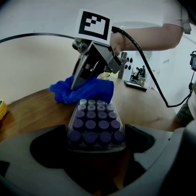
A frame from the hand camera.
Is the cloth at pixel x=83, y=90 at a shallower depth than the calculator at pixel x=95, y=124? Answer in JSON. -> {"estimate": false}
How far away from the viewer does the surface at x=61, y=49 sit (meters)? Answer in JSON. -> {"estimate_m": 0.210}
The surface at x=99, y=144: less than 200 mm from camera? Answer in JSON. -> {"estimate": true}
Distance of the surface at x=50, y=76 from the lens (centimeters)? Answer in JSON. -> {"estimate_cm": 22.7}
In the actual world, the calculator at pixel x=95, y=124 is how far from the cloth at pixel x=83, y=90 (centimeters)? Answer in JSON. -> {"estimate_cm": 8.1}
